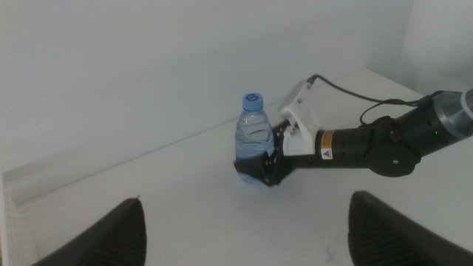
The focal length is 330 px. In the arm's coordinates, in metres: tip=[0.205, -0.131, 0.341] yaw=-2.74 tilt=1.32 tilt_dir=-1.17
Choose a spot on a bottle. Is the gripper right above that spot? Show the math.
Bottle: at (253, 137)
Going straight down, the gripper lands: below the picture
Error right in the picture ≈ 0.018 m
Error up in the picture ≈ 0.337 m
Picture right, in the arm's axes = (cos(yaw), sin(yaw)) = (cos(-2.74), sin(-2.74)) = (-0.920, -0.391)
Picture up, in the arm's axes = (-sin(yaw), cos(yaw)) = (0.391, -0.920)
Move = error right × picture right + error up × picture up = 0.018 × (-0.920, -0.391) + 0.337 × (0.391, -0.920) = (0.115, -0.317) m
Target = tip + move = (0.205, -0.131) + (0.115, -0.317) = (0.320, -0.448) m
Length of the move = √(0.115² + (-0.317)²) = 0.337 m
Lined up (within 0.02 m)? 0.337 ≥ 0.02, so no
